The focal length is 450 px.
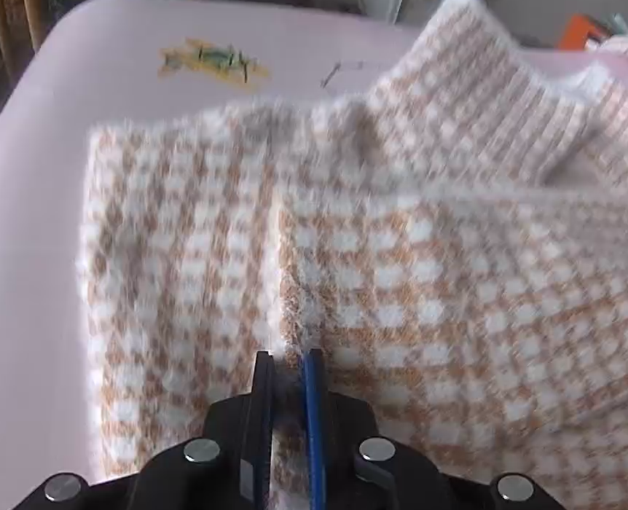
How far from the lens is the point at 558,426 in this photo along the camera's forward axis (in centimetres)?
11.6

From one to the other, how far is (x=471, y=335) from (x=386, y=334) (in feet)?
0.091

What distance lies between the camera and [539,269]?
0.496 feet

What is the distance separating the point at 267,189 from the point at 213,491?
0.371ft

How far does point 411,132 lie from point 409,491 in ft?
0.597

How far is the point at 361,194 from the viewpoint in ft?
0.513

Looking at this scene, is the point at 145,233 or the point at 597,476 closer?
the point at 597,476

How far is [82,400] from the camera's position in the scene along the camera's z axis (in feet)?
0.417

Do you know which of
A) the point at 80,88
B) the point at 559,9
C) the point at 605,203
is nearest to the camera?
the point at 605,203

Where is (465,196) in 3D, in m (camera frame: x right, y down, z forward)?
(0.058, -0.022, 0.165)

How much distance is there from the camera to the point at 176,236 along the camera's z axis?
0.489 feet

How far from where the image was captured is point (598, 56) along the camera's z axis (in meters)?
0.374

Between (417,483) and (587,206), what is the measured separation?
15.3cm

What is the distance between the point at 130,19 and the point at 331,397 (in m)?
0.297

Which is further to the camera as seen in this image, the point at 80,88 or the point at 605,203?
the point at 80,88

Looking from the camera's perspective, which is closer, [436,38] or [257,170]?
[257,170]

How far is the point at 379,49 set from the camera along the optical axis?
1.010ft

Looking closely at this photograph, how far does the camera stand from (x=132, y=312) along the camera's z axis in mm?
129

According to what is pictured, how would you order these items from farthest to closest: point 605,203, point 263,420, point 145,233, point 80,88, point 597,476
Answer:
point 80,88 > point 605,203 > point 145,233 > point 597,476 > point 263,420

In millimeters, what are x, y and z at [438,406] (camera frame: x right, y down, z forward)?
(36, 43, 119)

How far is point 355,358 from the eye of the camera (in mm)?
126

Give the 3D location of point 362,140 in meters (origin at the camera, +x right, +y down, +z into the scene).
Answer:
(0.023, -0.054, 0.209)

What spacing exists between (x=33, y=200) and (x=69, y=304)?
0.059 metres
